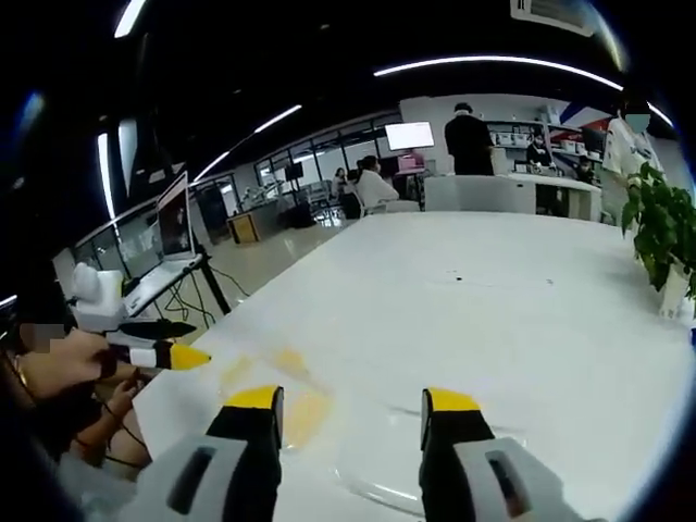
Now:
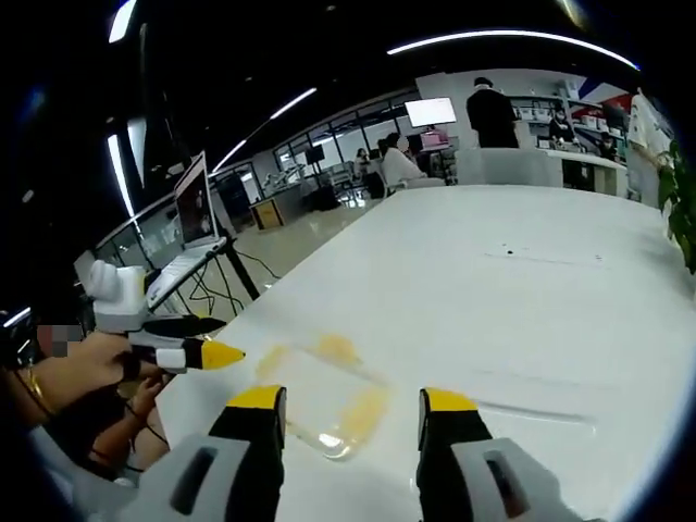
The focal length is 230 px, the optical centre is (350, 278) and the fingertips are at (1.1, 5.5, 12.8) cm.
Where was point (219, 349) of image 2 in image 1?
[186, 351]
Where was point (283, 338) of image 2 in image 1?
[248, 349]
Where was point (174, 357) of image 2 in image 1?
[146, 356]
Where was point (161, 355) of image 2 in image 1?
[134, 354]
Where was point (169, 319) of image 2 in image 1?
[143, 322]
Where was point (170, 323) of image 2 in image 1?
[144, 326]
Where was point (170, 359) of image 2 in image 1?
[142, 358]
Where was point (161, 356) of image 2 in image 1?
[134, 355]
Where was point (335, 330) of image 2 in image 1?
[295, 344]
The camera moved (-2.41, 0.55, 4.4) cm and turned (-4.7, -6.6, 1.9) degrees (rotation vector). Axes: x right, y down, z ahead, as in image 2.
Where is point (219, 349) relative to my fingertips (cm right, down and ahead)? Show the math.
In image 1: (186, 351)
Lens distortion: too large to triangulate
Estimated depth ≈ 19.4 cm
Right of the camera ≈ -13.1 cm
Down from the camera ≈ 7.1 cm
Offset = (right, down, depth) - fingertips = (-13.1, 7.1, 19.4) - (1.1, 5.5, 12.8) = (-14.2, 1.6, 6.6) cm
Between the fingers? no
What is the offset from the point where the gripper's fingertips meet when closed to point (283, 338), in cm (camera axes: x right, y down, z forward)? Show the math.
In image 1: (248, 349)
Lens distortion: small
Corrected for the turn = (248, 349) rotated by (4.7, 6.6, -1.9) degrees = (282, 329)
Disparity in y = 329 - 338 = -9 px, too small to triangulate
Estimated depth ≈ 36.0 cm
Right of the camera ≈ -11.1 cm
Down from the camera ≈ 9.9 cm
Offset = (right, down, depth) - fingertips = (-11.1, 9.9, 36.0) - (1.1, 5.5, 12.8) = (-12.2, 4.4, 23.2) cm
Between the fingers? no
